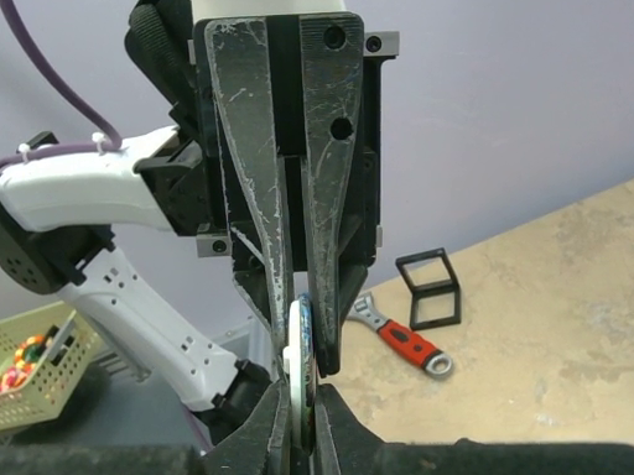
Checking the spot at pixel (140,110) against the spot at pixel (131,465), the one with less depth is the spot at pixel (131,465).
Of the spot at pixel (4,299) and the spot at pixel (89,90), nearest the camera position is the spot at pixel (89,90).
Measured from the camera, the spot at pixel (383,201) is 81.5 centimetres away.
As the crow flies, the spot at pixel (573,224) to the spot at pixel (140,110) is 62.2 centimetres.
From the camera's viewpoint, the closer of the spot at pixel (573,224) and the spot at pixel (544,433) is the spot at pixel (544,433).
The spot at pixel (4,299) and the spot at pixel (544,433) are 97.6 centimetres apart.
